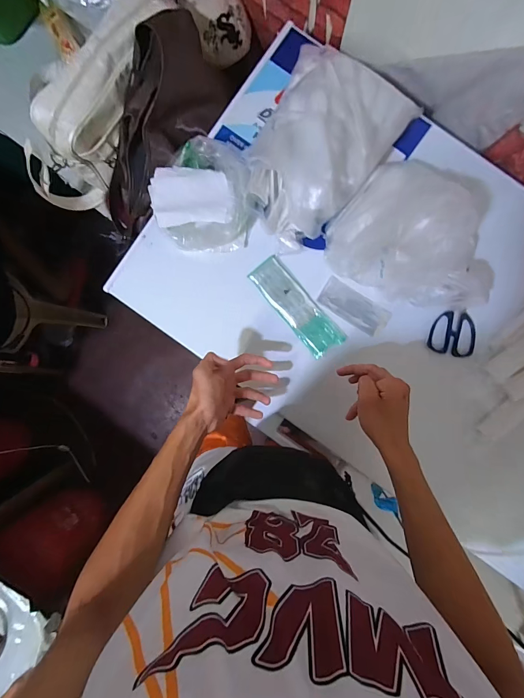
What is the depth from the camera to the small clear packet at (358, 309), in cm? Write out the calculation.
Edge pixels: (323, 287), (384, 327)
Real size across the line of sight ≈ 12.9 cm
Size in the image = √((384 − 323)² + (327 − 287)²) = 73 px
Focal length ≈ 330 px
Distance from the camera = focal length × real size / size in the image = 330 × 12.9 / 73 = 58.3 cm
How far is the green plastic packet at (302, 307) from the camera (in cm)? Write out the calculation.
Edge pixels: (259, 264), (332, 348)
Real size across the line of sight ≈ 19.5 cm
Size in the image = √((332 − 259)² + (348 − 264)²) = 111 px
Distance from the camera = focal length × real size / size in the image = 330 × 19.5 / 111 = 58.0 cm
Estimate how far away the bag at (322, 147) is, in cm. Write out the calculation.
Edge pixels: (382, 77), (266, 228)
Real size across the line of sight ≈ 30.7 cm
Size in the image = √((382 − 266)² + (228 − 77)²) = 190 px
Distance from the camera = focal length × real size / size in the image = 330 × 30.7 / 190 = 53.3 cm
